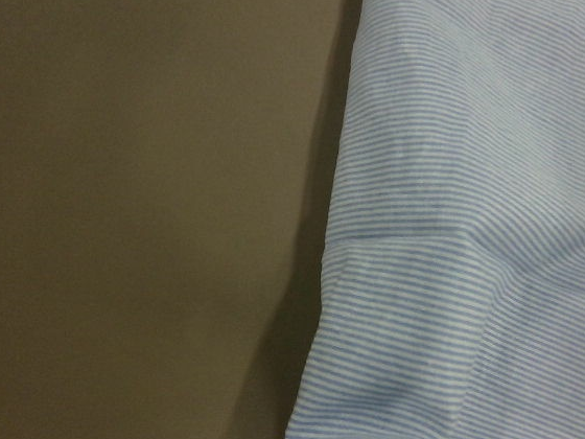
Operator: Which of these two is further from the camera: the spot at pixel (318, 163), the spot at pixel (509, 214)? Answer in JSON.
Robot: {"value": "spot at pixel (318, 163)"}
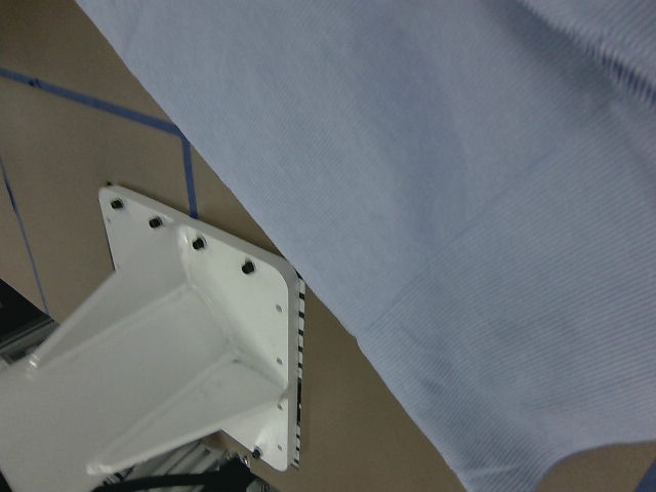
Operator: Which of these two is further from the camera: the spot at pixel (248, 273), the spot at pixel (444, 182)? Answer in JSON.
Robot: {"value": "spot at pixel (248, 273)"}
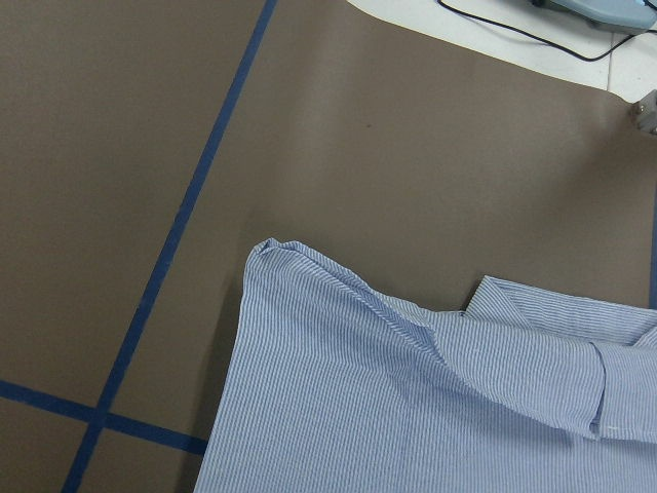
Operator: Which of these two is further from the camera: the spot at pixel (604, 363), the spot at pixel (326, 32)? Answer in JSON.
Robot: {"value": "spot at pixel (326, 32)"}
